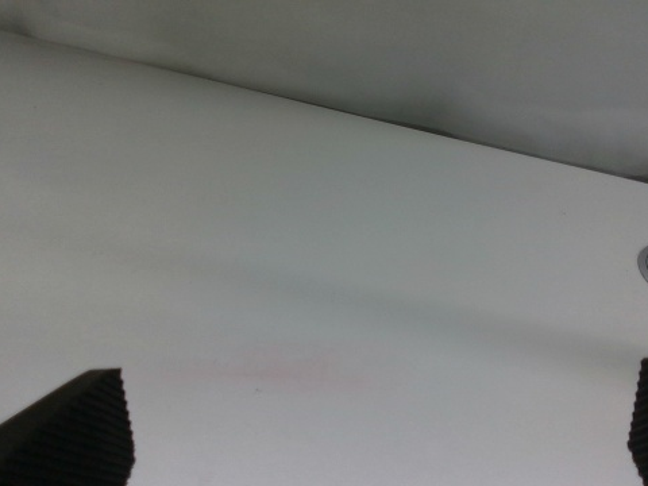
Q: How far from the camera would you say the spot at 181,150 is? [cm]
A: 50.2 cm
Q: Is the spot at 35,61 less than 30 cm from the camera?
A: no
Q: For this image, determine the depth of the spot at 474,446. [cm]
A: 36.2 cm
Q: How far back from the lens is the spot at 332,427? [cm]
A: 36.3 cm
